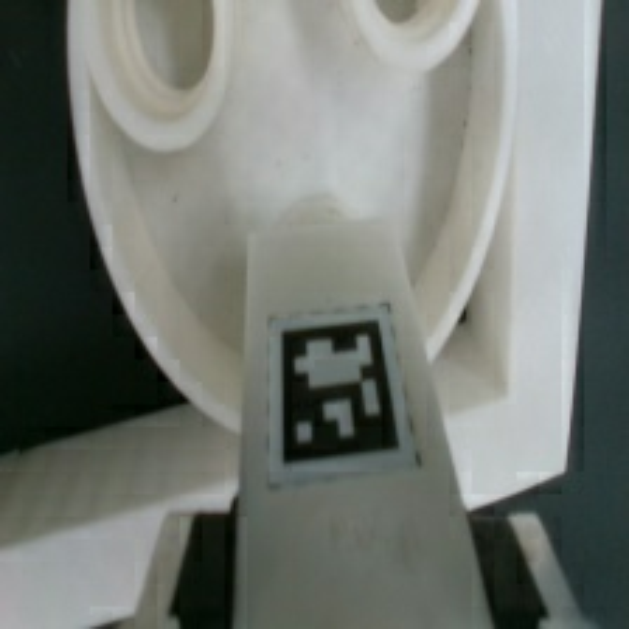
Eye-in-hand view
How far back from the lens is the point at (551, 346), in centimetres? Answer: I'd estimate 12.1 cm.
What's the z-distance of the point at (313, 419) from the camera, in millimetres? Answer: I'd say 72 mm.
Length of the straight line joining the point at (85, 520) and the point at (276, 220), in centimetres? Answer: It's about 7.2 cm.
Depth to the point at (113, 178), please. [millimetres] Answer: Maybe 106 mm.
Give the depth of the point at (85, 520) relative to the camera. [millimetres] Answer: 125 mm from the camera.
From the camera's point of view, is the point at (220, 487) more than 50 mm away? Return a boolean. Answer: True
